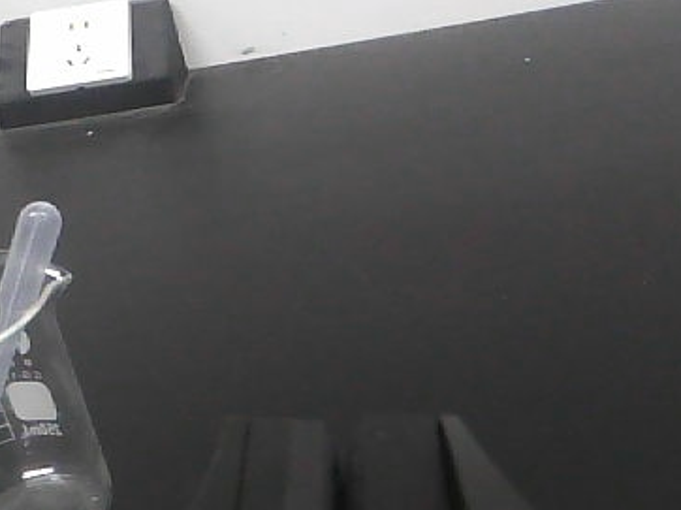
Say the depth of the spot at (448, 471). (Unit: m) Answer: about 0.103 m
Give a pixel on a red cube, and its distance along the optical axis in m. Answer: I don't see any red cube in this image.
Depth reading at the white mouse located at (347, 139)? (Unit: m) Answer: I'd need a view that shows the white mouse, and this one doesn't.
What distance is the black block located at (89, 47) from the camera at? (Unit: m) Answer: about 0.774 m
